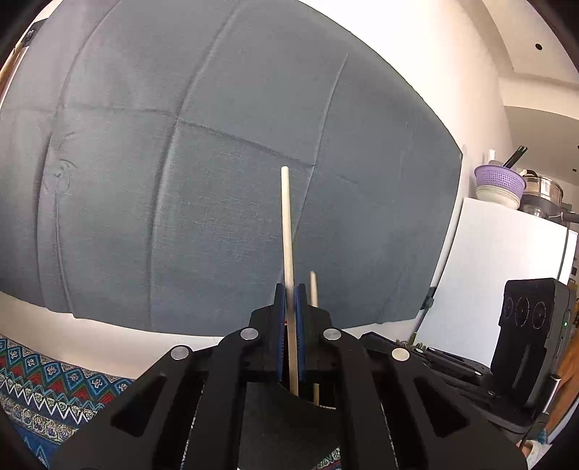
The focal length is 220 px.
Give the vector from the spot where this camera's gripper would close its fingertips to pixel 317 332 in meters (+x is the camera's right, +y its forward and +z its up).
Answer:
(0.011, -0.049, -0.003)

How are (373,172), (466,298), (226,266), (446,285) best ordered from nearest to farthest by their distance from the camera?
1. (226,266)
2. (373,172)
3. (466,298)
4. (446,285)

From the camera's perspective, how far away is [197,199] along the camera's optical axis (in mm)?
264

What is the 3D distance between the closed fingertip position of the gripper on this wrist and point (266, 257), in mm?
204

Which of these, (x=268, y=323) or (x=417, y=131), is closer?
(x=268, y=323)

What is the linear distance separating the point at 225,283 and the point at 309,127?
0.866 ft

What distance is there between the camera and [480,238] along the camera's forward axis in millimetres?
563

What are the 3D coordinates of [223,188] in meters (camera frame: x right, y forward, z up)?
(-0.084, 0.276, 0.061)

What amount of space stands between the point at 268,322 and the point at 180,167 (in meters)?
0.234

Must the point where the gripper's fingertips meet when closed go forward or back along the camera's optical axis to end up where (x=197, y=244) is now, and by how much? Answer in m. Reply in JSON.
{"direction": "forward", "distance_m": 0.150}

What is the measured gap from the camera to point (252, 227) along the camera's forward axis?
0.309m

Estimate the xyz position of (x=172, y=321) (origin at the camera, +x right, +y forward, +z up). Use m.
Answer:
(-0.180, 0.292, -0.131)

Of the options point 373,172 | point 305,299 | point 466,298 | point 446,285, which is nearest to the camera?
point 305,299

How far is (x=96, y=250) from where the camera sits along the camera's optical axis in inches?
8.46

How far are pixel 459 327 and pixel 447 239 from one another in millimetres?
323

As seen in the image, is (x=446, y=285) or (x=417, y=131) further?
(x=446, y=285)

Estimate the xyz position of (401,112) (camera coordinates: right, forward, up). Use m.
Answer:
(0.245, 0.389, 0.269)

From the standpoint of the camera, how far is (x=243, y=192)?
0.289 meters

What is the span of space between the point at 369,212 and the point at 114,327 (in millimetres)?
493

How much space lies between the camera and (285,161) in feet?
1.000

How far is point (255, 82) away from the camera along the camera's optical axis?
0.252 metres

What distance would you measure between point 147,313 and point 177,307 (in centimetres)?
5.1

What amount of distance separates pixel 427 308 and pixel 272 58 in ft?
2.894

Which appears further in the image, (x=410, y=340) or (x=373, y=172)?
(x=410, y=340)

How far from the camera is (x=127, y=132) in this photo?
0.198m

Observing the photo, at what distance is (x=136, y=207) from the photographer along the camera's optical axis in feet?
0.753

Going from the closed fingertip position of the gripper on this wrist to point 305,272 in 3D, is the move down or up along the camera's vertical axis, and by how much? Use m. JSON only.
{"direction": "down", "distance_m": 0.027}
